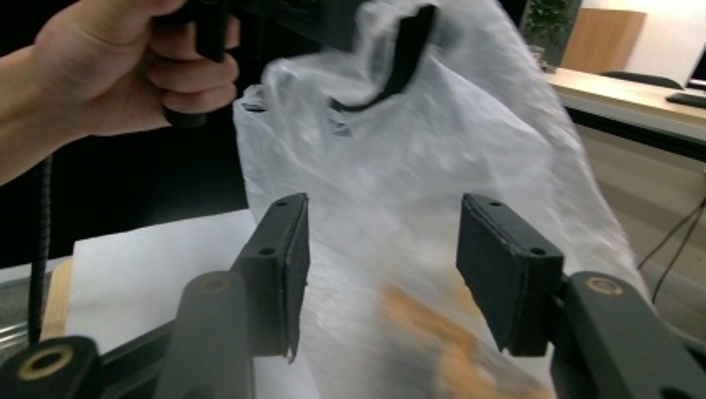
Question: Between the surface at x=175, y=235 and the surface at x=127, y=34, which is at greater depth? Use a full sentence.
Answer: Comparing the surface at x=175, y=235 with the surface at x=127, y=34, the object at greater depth is the surface at x=175, y=235.

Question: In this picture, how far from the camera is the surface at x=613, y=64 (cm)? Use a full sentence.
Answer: The distance between the lens and the surface at x=613, y=64 is 434.3cm.

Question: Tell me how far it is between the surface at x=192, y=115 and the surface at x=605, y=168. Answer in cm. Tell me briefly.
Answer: Straight-line distance, the surface at x=192, y=115 to the surface at x=605, y=168: 148.4cm.

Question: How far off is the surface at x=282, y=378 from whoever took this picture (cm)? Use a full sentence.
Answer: Seen from the camera, the surface at x=282, y=378 lies at a depth of 31.9cm.

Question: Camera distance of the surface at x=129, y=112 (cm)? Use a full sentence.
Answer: The surface at x=129, y=112 lies at roughly 21.7cm from the camera.

